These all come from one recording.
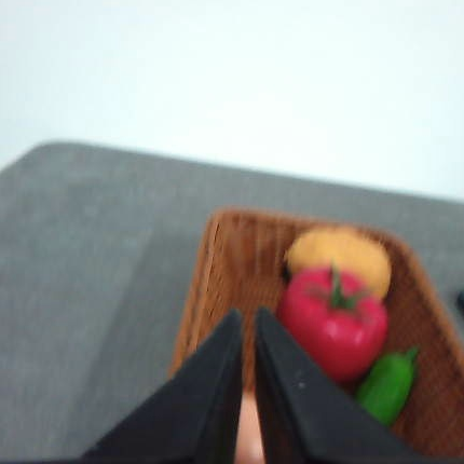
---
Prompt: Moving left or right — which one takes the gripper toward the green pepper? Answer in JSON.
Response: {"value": "right"}

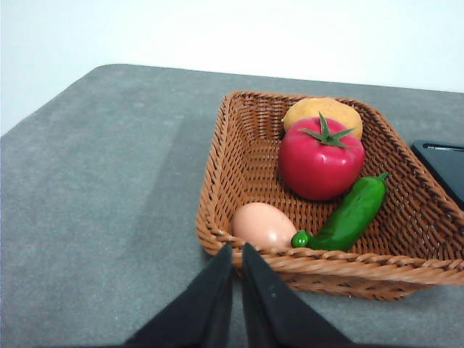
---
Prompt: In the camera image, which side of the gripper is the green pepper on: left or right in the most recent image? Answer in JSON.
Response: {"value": "right"}

